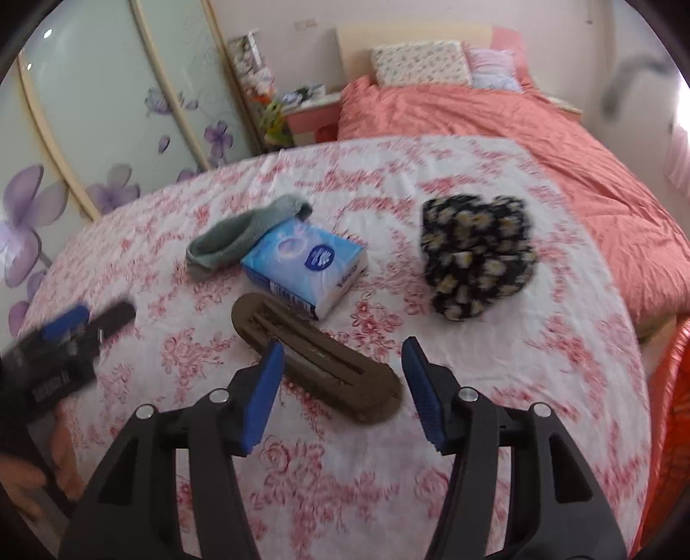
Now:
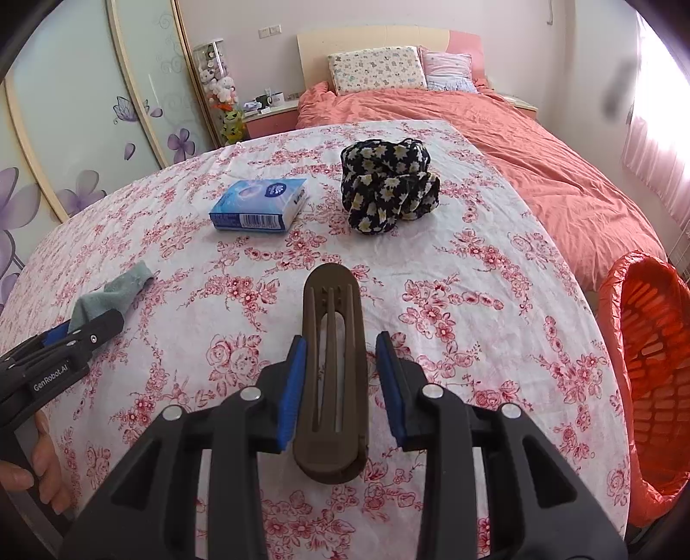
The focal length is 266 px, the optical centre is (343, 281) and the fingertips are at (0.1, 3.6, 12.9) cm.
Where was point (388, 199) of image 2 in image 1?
[488, 289]
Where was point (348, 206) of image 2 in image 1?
[432, 281]
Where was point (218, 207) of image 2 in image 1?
[252, 258]
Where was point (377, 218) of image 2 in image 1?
[468, 307]
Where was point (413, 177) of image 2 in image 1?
[518, 261]
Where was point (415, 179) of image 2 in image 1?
[519, 265]
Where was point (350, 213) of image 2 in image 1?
[436, 293]
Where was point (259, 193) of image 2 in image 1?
[301, 256]
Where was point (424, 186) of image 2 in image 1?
[525, 270]
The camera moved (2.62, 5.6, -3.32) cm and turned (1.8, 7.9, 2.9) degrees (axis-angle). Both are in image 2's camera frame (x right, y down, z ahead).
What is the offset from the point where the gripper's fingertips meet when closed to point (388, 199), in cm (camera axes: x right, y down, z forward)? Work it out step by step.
Match in image 1: (488, 289)
Lens distortion: significant, but it mostly cancels in the depth
Without the rotation = (488, 289) rotated by (-1.8, -7.9, -2.9) degrees = (444, 291)
Parallax in y = 291 − 199 = 92 px
Pixels from centre = 291 − 281 = 10 px
Depth = (focal length × move down − pixels from centre × move ahead) / parallax = (266 × 5.6 − 10 × (-3.32)) / 92 = (1489.6 − (-33.2)) / 92 = 1522.8 / 92 = 16.6 cm
Right of the camera ≈ 2.9 cm
Down from the camera ≈ -5.3 cm
Offset = (right, down, depth) − fingertips = (2.9, -5.3, 16.6) − (0.1, 3.6, 12.9) = (2.8, -8.9, 3.7) cm
Is that point where the fingertips would close? no
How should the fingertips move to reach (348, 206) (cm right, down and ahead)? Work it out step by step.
Match in image 1: (432, 281)
Lens distortion: small
Without the rotation = (432, 281) rotated by (-1.8, -7.9, -2.9) degrees = (393, 286)
Parallax in y = 286 − 206 = 80 px
Pixels from centre = 286 − 281 = 5 px
Depth = (focal length × move down − pixels from centre × move ahead) / parallax = (266 × 5.6 − 5 × (-3.32)) / 80 = (1489.6 − (-16.6)) / 80 = 1506.2 / 80 = 18.8 cm
Right of the camera ≈ 0.4 cm
Down from the camera ≈ -5.5 cm
Offset = (right, down, depth) − fingertips = (0.4, -5.5, 18.8) − (0.1, 3.6, 12.9) = (0.3, -9.1, 5.9) cm
Is that point where the fingertips would close? no
